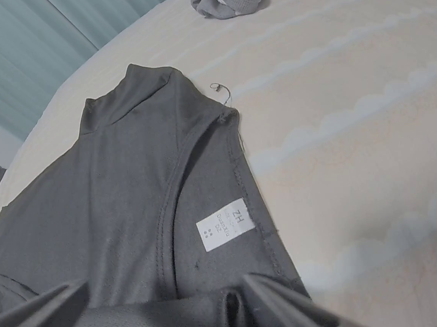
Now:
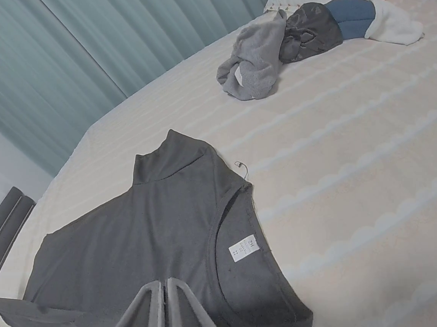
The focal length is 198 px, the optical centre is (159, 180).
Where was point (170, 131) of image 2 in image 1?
[130, 66]
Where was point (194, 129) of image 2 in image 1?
[160, 59]
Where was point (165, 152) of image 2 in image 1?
[122, 91]
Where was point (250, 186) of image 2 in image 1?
[235, 114]
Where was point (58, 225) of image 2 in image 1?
[12, 196]
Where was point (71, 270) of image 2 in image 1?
[14, 250]
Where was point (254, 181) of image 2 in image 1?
[241, 108]
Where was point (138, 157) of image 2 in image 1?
[89, 102]
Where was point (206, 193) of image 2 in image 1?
[166, 132]
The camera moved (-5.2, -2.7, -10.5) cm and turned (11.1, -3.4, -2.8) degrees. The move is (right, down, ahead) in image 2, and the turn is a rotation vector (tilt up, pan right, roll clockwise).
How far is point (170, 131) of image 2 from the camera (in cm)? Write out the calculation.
Same point in image 1: (130, 66)
Lens distortion: too large to triangulate
Estimated depth ≈ 48.4 cm
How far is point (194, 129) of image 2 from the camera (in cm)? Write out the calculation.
Same point in image 1: (160, 59)
Lens distortion: too large to triangulate
Estimated depth ≈ 45.7 cm
